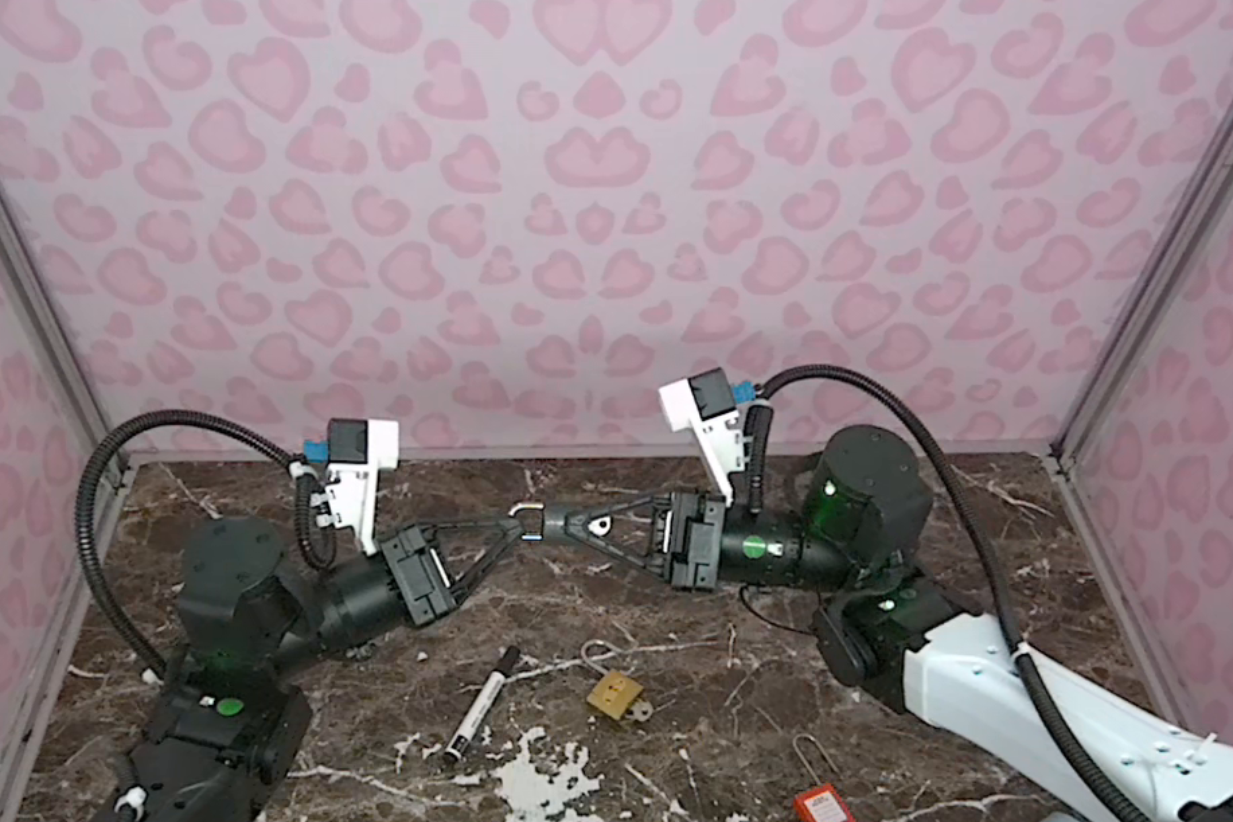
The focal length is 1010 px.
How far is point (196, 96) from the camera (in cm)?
93.0
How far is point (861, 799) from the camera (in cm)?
93.7
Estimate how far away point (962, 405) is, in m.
1.22
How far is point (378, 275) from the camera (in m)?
1.08
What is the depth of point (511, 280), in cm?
108.3
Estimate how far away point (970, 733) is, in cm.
58.7
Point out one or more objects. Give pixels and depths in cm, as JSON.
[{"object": "brass padlock", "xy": [616, 693], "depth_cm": 100.1}, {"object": "red padlock", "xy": [823, 811], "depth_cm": 91.9}]
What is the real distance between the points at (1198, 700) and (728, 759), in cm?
51.5
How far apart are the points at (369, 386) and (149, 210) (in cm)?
30.0
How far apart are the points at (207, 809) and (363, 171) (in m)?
0.68
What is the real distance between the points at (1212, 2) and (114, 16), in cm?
95.4
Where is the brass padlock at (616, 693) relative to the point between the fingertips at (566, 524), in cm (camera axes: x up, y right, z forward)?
-16.4, 5.8, 30.4
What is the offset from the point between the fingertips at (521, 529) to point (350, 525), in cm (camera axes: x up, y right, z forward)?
0.2, -11.3, -3.1
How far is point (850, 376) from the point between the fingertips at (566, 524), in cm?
22.9
